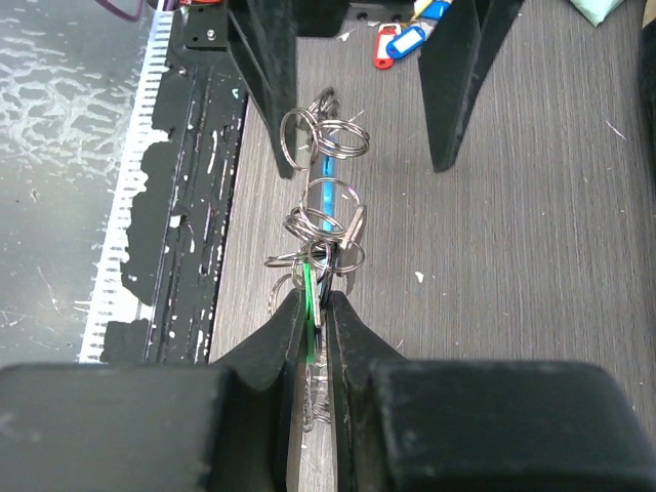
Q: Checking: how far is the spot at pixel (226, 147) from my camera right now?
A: About 429mm.
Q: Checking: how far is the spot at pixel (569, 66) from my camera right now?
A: About 410mm.
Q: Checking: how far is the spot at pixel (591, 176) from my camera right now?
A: About 381mm.
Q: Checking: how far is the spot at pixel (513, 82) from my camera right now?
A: About 413mm.
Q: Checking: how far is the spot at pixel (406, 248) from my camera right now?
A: About 385mm.
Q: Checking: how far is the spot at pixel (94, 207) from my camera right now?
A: About 427mm.
